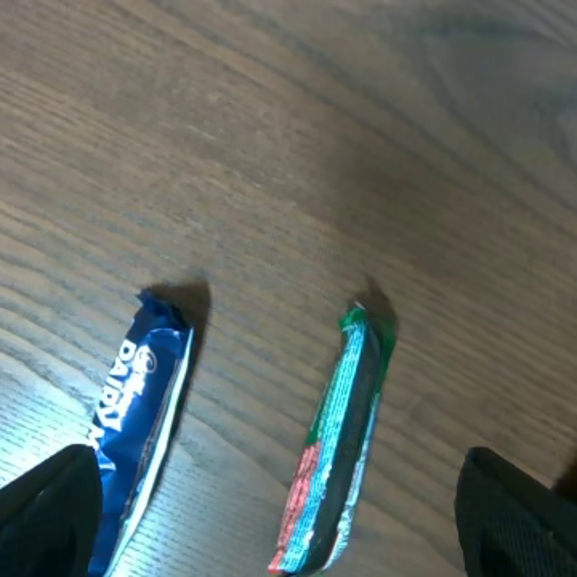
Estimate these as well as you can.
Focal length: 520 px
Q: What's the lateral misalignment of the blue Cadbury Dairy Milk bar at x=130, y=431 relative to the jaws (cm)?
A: 6.6 centimeters to the left
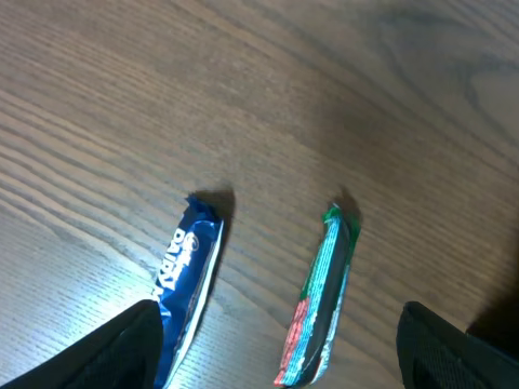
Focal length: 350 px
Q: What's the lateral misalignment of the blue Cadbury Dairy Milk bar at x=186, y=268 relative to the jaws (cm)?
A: 6.1 centimeters to the left
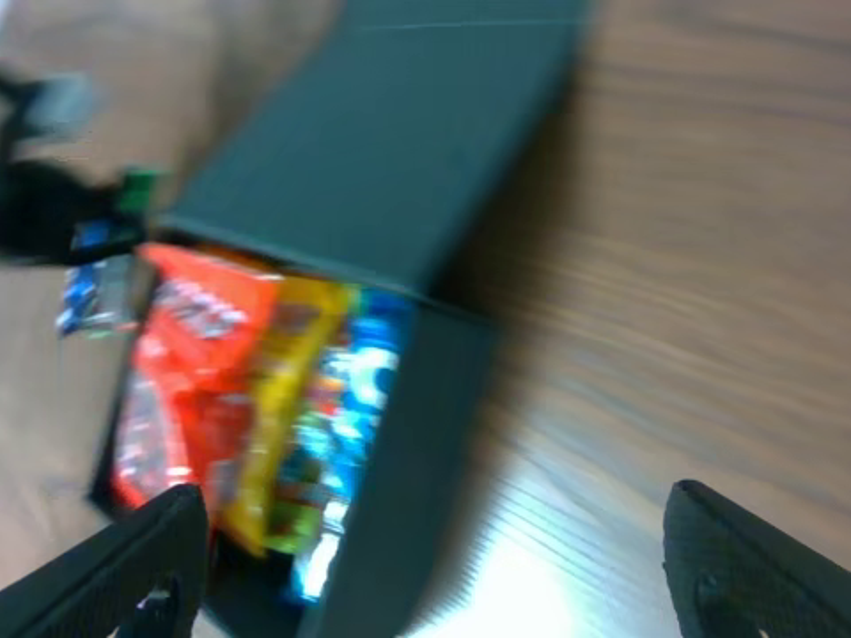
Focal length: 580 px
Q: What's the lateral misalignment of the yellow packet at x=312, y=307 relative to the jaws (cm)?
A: 6.4 centimeters to the left
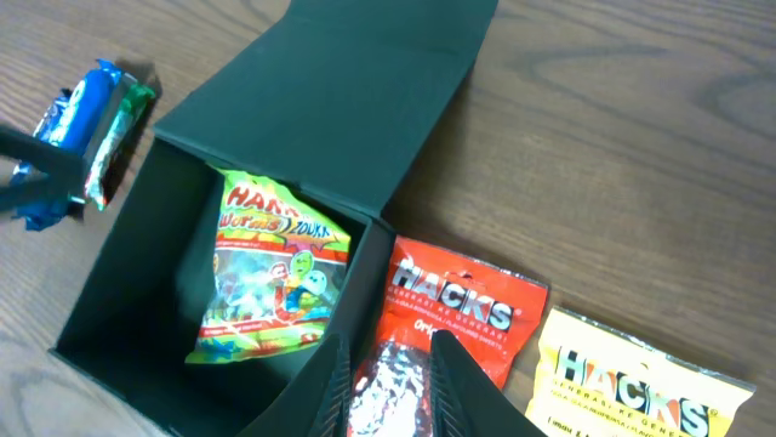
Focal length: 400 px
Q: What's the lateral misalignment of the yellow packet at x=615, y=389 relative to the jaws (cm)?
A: 14.5 centimeters to the right
